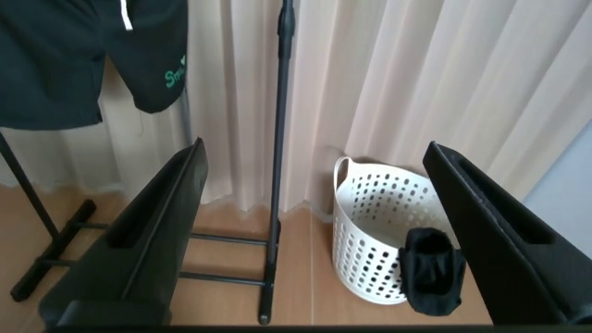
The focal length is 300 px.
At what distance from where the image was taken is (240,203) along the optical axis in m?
1.268

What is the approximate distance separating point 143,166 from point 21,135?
449mm

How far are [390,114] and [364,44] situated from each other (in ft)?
0.864

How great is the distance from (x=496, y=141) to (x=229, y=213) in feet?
3.467

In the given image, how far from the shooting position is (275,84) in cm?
99.0

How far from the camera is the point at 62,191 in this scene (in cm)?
129.0

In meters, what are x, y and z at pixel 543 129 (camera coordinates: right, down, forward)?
(0.866, -0.132, 1.039)

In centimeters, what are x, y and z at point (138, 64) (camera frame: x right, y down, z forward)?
(-34.0, -22.7, 65.8)

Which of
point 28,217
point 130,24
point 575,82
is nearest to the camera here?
point 130,24

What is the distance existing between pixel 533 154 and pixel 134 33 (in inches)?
51.96

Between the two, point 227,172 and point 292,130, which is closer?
point 292,130

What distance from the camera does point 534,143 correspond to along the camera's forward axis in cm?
107.8

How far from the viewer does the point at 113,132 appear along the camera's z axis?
106.6 cm

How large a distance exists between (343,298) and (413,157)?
1.895 ft

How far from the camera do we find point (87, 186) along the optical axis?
128.6cm

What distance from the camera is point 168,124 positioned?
1016 mm

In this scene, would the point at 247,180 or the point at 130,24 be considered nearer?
the point at 130,24

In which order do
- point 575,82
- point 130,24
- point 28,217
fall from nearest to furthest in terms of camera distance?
point 130,24 < point 575,82 < point 28,217

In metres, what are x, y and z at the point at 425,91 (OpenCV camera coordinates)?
(0.420, -0.244, 0.957)

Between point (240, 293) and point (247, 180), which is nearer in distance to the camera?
point (240, 293)

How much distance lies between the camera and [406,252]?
2.604 ft

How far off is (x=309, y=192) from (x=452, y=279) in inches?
26.34

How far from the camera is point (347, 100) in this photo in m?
0.990
